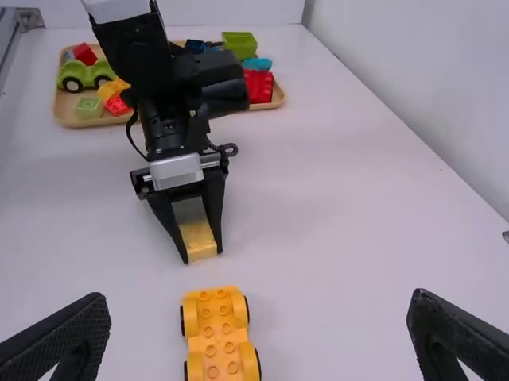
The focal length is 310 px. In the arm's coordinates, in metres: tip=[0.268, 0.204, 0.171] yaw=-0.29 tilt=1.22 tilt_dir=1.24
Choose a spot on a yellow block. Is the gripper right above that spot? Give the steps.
Yellow block: at (199, 240)
Spot straight below the gripper: below the picture
Offset right in the picture ≈ -0.040 m
Offset up in the picture ≈ 0.156 m
Picture right, in the arm's axes = (cos(yaw), sin(yaw)) = (cos(-0.29), sin(-0.29)) = (0.958, -0.286)
Picture up, in the arm's axes = (-sin(yaw), cos(yaw)) = (0.286, 0.958)
Move = offset right * picture right + offset up * picture up = -0.040 * (0.958, -0.286) + 0.156 * (0.286, 0.958) = (0.006, 0.161) m
Goal = tip + move = (0.268, 0.204) + (0.006, 0.161) = (0.274, 0.365) m
Length of the move = sqrt(0.006^2 + 0.161^2) = 0.161 m
Lined up (within 0.02 m)? 0.161 >= 0.02, so no
